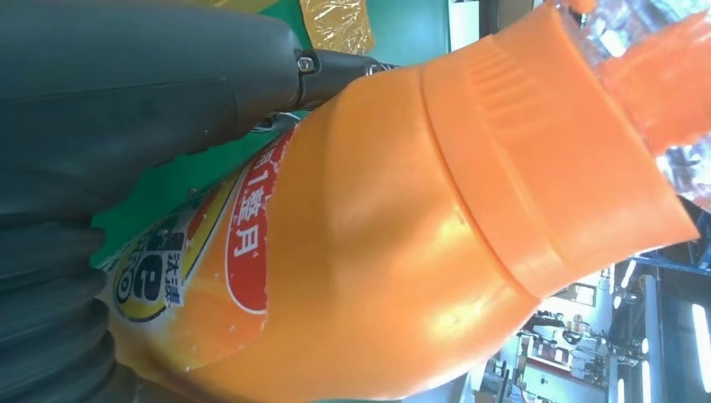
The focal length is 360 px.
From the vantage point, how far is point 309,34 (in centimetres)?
34.7

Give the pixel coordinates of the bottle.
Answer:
(377, 243)
